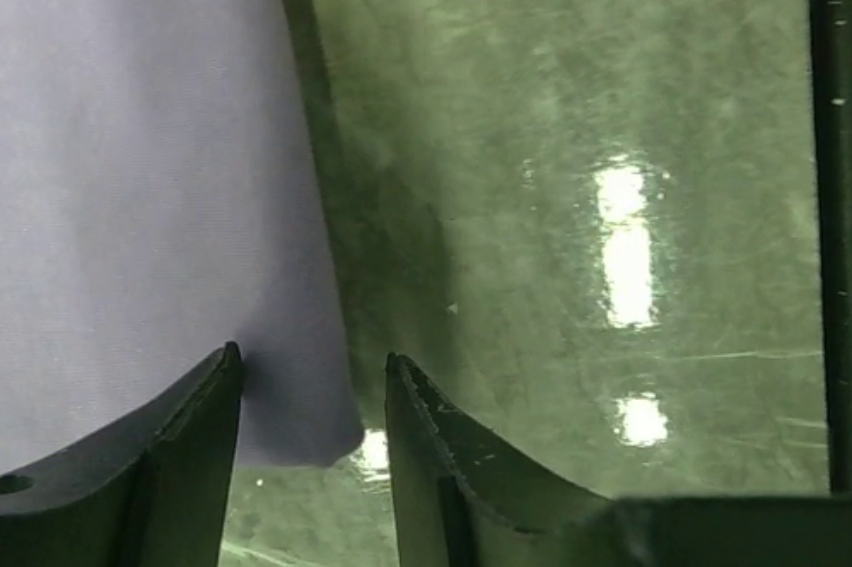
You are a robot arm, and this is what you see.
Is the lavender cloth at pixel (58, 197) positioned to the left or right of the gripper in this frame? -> Left.
